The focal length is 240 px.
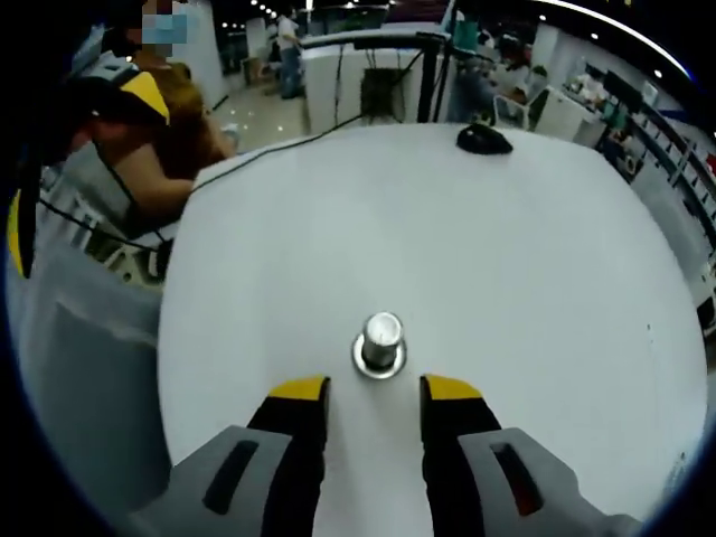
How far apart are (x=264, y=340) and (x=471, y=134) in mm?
372

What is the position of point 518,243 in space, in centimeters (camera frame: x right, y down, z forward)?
(15.9, -3.1, 21.0)

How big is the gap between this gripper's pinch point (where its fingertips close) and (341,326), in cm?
5.4

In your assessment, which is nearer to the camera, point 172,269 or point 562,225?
point 172,269

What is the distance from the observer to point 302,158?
289 mm

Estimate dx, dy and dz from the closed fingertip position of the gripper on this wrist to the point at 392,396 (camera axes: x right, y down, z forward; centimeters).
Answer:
(1.4, 2.0, 1.7)

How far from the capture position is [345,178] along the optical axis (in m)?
0.260

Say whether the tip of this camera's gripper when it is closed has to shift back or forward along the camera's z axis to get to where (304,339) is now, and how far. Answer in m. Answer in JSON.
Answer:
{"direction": "forward", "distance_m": 0.038}

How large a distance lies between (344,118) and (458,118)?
929 millimetres

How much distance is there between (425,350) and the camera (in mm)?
159

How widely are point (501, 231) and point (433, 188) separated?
0.090 m

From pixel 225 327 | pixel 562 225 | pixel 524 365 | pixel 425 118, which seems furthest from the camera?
pixel 425 118

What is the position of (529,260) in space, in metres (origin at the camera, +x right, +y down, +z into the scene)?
(0.166, -0.013, 0.199)

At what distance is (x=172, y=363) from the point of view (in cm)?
14.7

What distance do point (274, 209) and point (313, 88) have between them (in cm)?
189.5

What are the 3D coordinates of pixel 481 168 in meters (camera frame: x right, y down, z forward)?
(0.161, -0.146, 0.280)

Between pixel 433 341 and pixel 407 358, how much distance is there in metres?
0.023

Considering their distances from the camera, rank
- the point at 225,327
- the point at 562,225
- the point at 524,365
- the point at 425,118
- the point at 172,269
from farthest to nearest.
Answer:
the point at 425,118, the point at 562,225, the point at 172,269, the point at 225,327, the point at 524,365

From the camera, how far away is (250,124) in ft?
6.946

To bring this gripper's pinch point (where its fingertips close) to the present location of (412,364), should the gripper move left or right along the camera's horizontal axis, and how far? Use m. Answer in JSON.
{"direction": "right", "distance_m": 0.028}

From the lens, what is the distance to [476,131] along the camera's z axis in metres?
0.288

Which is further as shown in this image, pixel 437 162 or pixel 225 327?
pixel 437 162

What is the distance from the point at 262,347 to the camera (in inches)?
6.30

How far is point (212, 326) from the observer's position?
0.167m

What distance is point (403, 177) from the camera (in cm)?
26.1

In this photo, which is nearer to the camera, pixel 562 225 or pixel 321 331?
pixel 321 331

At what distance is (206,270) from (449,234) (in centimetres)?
24.0
